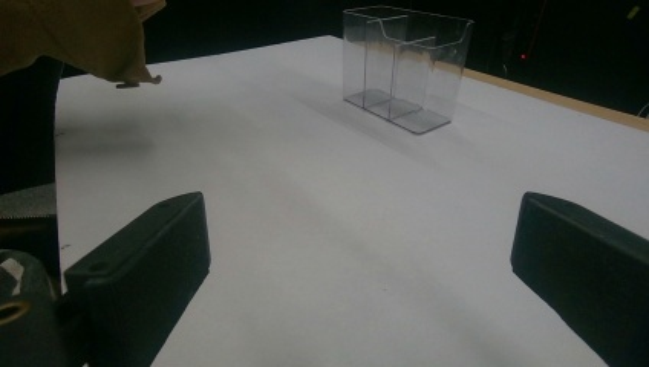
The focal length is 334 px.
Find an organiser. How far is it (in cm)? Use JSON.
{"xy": [406, 64], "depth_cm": 31.2}
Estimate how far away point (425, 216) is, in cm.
23.6
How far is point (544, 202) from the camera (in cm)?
8.0
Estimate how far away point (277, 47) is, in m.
0.657
